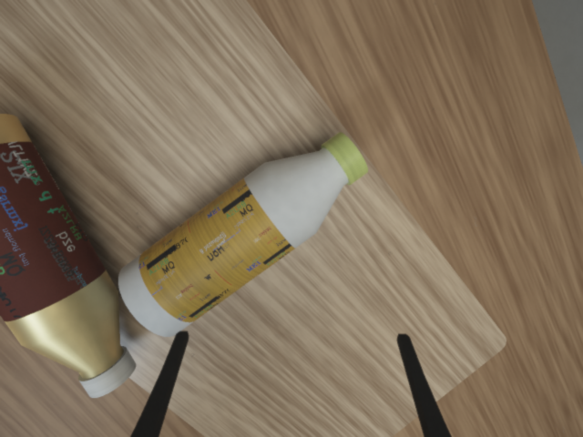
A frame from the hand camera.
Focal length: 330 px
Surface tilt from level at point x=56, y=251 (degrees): 54°
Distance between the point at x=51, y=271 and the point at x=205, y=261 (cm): 8.0 cm
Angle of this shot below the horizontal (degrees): 75°
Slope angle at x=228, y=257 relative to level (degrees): 1°
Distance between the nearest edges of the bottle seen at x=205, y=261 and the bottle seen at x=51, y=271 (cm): 1.3 cm
